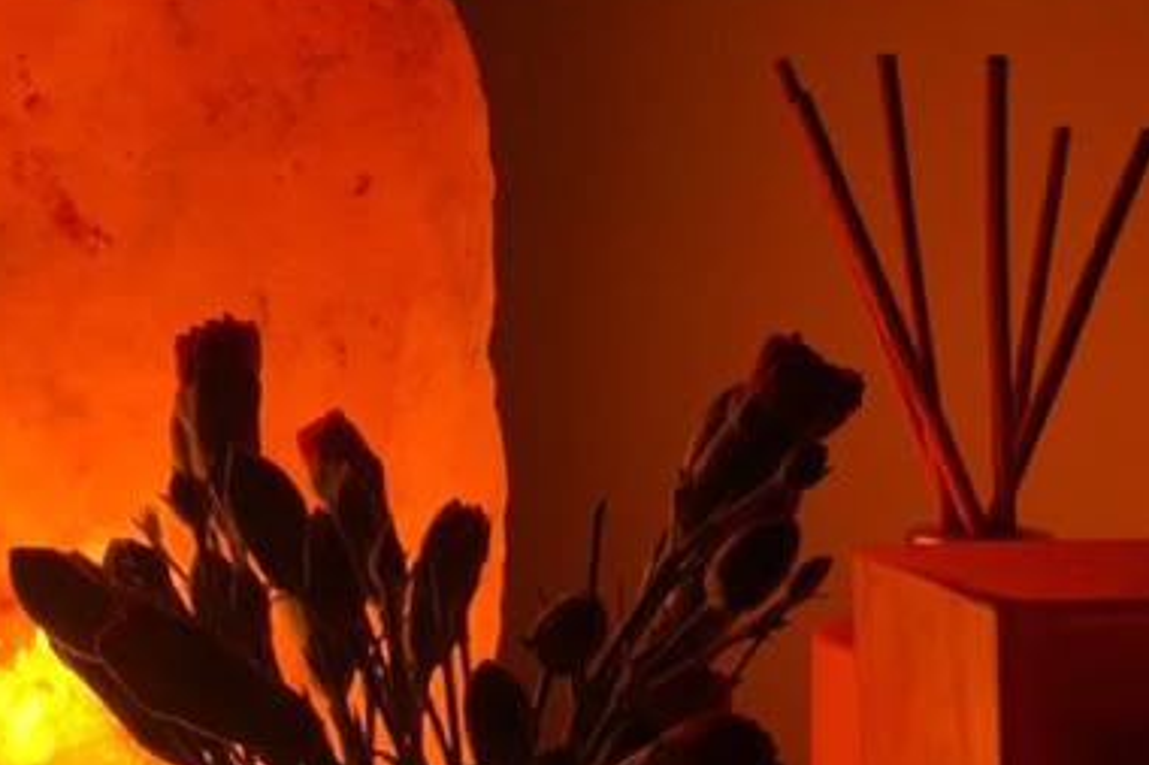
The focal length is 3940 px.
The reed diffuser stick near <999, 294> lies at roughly 0.731 meters from the camera.
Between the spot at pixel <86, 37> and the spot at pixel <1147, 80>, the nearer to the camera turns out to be the spot at pixel <86, 37>.
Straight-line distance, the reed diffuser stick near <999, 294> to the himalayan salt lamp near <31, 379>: 0.179 meters.
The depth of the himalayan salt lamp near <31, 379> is 0.715 meters.
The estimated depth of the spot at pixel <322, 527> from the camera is 0.633 meters.
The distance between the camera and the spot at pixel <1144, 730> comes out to 0.630 meters.
